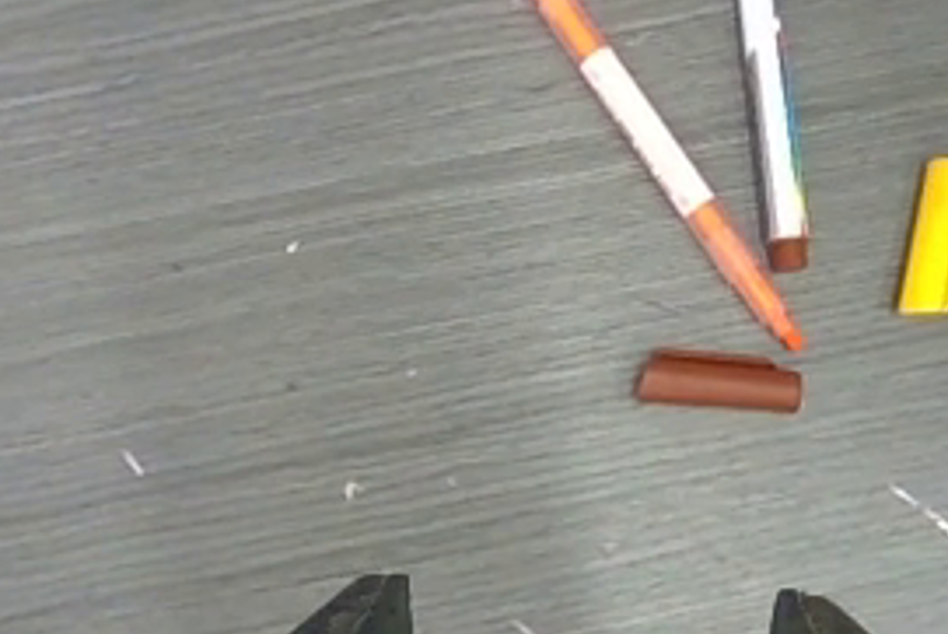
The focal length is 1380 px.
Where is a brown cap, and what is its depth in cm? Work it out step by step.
Pixel: (680, 376)
Edges: (642, 375), (802, 386)
Apparent span = √((802 − 642)² + (386 − 375)²) = 160 px
True span ≈ 4.1 cm
Depth = focal length × true span ÷ apparent span = 1380 × 4.1 ÷ 160 = 35.4 cm
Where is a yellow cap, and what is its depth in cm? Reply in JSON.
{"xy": [942, 201], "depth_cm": 35.5}
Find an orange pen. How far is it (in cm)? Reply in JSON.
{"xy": [599, 64], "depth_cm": 35.6}
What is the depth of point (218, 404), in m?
0.356
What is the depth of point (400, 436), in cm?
35.7
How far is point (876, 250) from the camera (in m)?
0.363
